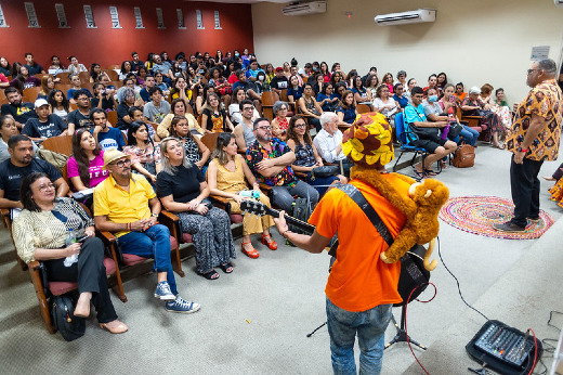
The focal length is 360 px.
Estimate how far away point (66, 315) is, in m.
2.152
